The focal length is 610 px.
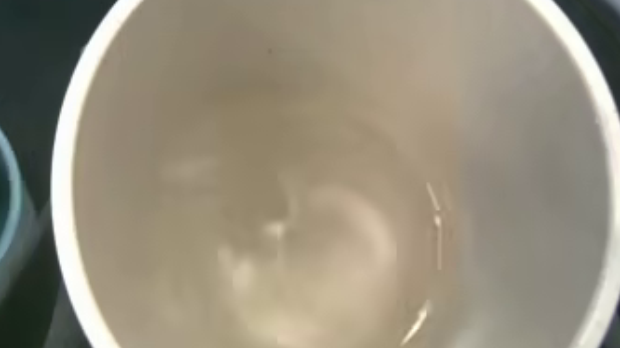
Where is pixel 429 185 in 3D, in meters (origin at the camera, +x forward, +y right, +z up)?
(0.118, 0.023, -0.002)

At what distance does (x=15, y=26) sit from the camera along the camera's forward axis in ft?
0.899

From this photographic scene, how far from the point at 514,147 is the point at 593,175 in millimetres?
17

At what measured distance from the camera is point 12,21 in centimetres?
27.4

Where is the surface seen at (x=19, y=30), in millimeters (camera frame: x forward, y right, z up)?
(274, -135, 67)

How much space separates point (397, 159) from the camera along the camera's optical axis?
121 millimetres

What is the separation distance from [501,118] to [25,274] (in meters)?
0.076

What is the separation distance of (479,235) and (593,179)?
0.092 ft

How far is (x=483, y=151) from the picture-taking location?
10.5cm

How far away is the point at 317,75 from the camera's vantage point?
0.113m

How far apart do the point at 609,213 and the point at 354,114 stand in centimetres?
5.3

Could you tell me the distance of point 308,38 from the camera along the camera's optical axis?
105 millimetres

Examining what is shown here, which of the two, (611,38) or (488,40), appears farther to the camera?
(611,38)

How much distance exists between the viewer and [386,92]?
11.4 centimetres

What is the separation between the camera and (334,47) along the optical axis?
0.107 m

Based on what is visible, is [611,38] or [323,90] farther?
[611,38]

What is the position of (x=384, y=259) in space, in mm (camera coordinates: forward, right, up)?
(122, 15, -17)

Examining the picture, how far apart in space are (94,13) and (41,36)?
0.027m

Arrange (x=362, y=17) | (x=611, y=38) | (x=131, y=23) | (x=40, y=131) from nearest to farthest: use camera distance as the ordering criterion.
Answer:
(x=131, y=23) → (x=362, y=17) → (x=40, y=131) → (x=611, y=38)

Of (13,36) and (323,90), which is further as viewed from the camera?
(13,36)

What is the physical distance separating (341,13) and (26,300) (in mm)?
66

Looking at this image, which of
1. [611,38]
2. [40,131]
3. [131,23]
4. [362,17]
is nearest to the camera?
[131,23]

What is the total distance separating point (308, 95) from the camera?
11.7 centimetres
